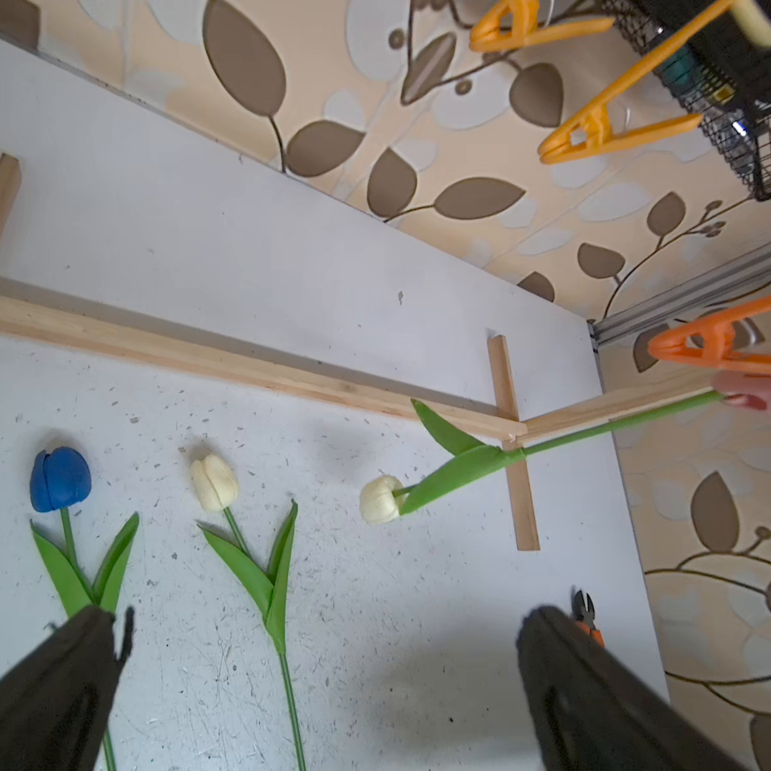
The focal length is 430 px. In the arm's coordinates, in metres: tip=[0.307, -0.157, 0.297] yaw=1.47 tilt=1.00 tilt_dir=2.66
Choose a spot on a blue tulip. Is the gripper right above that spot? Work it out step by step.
Blue tulip: pixel (60, 469)
Spot straight below the gripper: (127, 605)
Gap right in the image ≈ -0.062 m
Gap up in the image ≈ 0.080 m
Image right, in the arm's axes = (cos(yaw), sin(yaw)) = (cos(1.47), sin(1.47)) = (0.101, 0.995)
Image up, in the arm's axes = (-sin(yaw), cos(yaw)) = (-0.995, 0.101)
Move = gap right × image right + gap up × image up = -0.062 × (0.101, 0.995) + 0.080 × (-0.995, 0.101) = (-0.086, -0.054) m
Target = tip + move = (0.307, -0.157) + (-0.086, -0.054) = (0.221, -0.211) m
Length of the move = √((-0.086)² + (-0.054)²) = 0.102 m
Lined up (within 0.02 m)? 0.102 ≥ 0.02, so no
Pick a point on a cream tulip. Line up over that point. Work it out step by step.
Cream tulip: pixel (214, 480)
Spot straight below the gripper: (127, 605)
Gap right in the image ≈ 0.045 m
Gap up in the image ≈ 0.085 m
Image right, in the arm's axes = (cos(yaw), sin(yaw)) = (cos(1.47), sin(1.47)) = (0.101, 0.995)
Image up, in the arm's axes = (-sin(yaw), cos(yaw)) = (-0.995, 0.101)
Move = gap right × image right + gap up × image up = 0.045 × (0.101, 0.995) + 0.085 × (-0.995, 0.101) = (-0.080, 0.053) m
Target = tip + move = (0.307, -0.157) + (-0.080, 0.053) = (0.227, -0.104) m
Length of the move = √((-0.080)² + 0.053²) = 0.096 m
Lined up already (within 0.02 m)? 0.096 ≥ 0.02, so no
